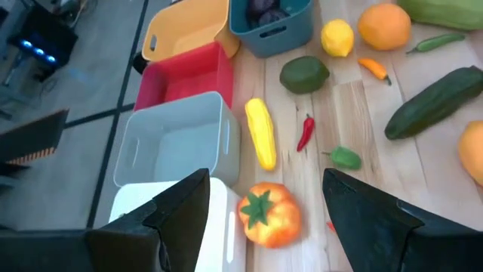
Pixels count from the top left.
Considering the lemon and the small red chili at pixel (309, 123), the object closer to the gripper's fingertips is the small red chili.
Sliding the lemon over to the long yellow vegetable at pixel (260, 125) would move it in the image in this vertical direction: down.
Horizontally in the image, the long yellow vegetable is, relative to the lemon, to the left.
